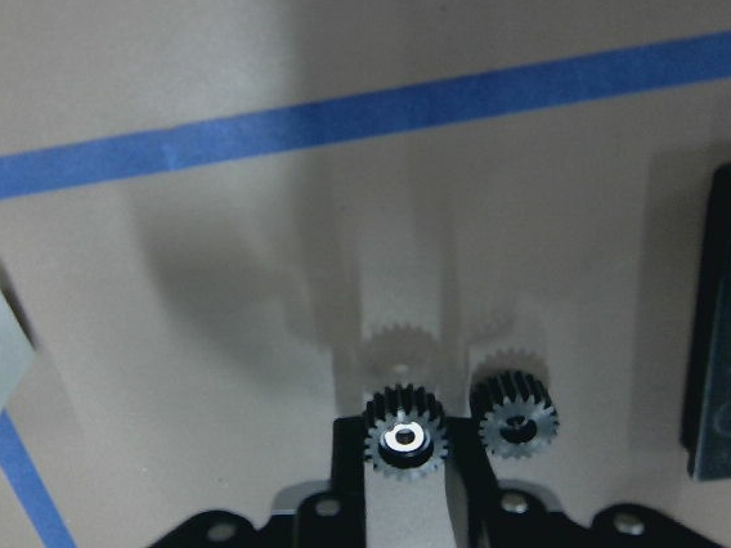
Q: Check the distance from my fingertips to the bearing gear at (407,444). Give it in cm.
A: It measures 0.8 centimetres.
